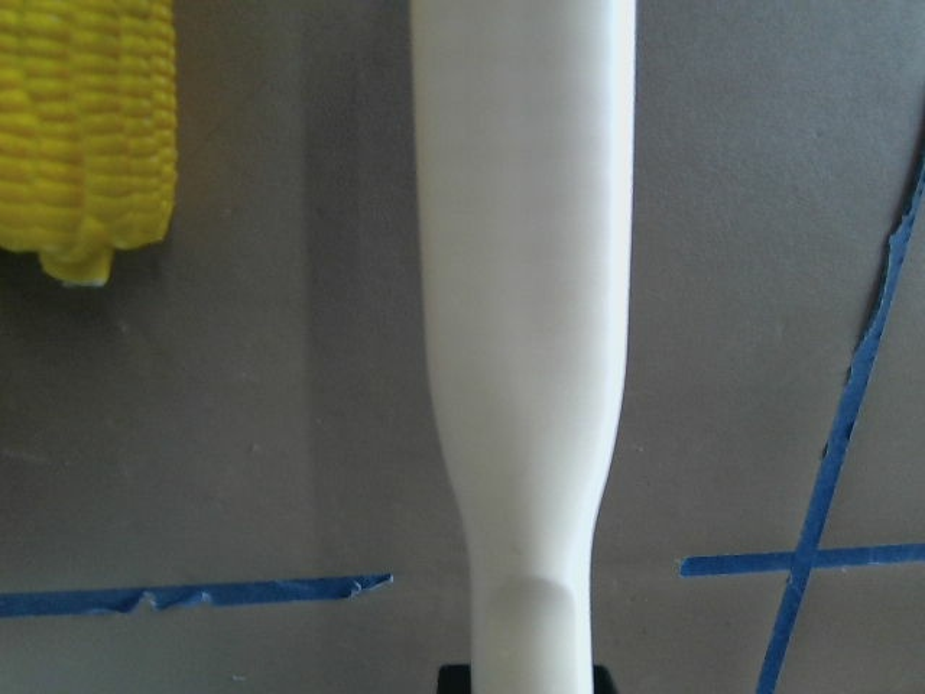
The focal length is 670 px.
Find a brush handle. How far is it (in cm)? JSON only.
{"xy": [522, 80], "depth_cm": 10.8}
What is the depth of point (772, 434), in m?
0.268
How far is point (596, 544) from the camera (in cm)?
27.0
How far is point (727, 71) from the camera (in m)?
0.216
